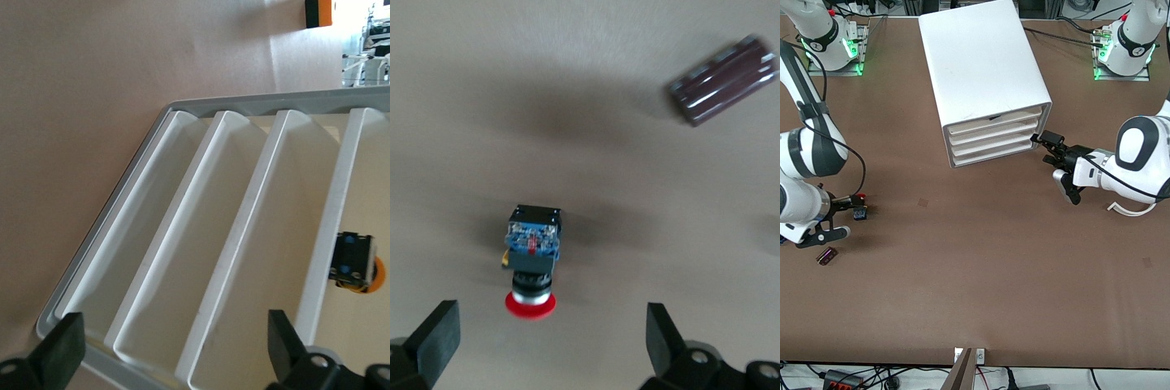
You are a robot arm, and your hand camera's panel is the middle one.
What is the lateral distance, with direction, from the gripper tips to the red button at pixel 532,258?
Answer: Roughly 0.020 meters left.
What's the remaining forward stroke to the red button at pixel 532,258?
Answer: 0.060 meters from the fingertips.
